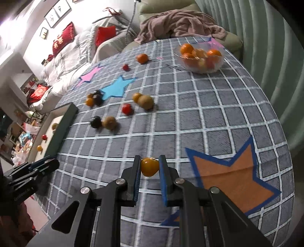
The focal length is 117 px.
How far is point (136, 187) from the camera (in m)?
0.075
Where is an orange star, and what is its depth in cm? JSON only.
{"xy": [234, 179], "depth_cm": 10.5}
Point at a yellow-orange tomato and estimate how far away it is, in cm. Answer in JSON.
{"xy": [149, 167], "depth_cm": 11.0}
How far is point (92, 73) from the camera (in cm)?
50.2
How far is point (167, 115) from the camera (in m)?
0.190
